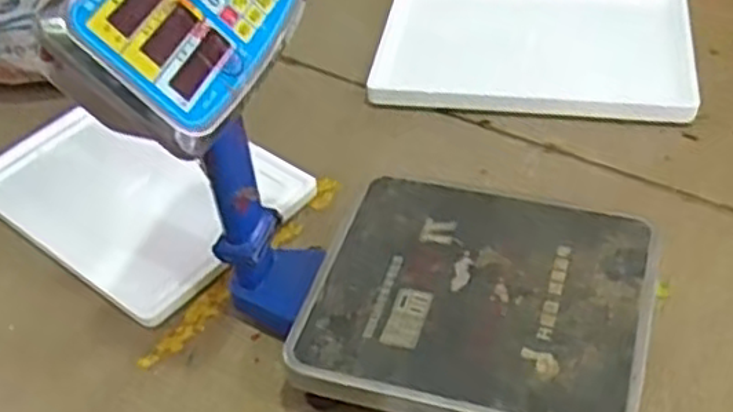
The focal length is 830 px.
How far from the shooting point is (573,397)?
728mm

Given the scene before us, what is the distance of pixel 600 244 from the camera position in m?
0.86

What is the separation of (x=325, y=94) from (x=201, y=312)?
396mm

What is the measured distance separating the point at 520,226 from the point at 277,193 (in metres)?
0.31

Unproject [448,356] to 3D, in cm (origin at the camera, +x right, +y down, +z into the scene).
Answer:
(7.8, 14.3, 77.2)

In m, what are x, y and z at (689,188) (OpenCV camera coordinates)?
(0.401, -0.020, 1.026)

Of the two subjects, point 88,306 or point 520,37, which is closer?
point 88,306

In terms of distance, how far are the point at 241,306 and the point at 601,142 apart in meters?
0.53

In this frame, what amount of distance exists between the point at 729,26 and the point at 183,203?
2.784ft

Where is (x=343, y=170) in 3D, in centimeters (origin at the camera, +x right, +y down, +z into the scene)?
(-3.0, -4.5, 111.2)

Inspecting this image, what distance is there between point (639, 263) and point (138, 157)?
630 millimetres

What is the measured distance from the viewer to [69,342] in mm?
923

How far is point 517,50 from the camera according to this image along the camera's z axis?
1.24 meters

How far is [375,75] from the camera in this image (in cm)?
120.7

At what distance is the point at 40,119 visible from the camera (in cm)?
125.7

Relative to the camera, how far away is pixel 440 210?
91.7 centimetres

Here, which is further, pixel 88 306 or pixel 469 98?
pixel 469 98

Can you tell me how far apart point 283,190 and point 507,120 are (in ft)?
1.13

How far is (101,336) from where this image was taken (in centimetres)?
92.4

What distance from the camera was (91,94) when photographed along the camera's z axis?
0.62 m
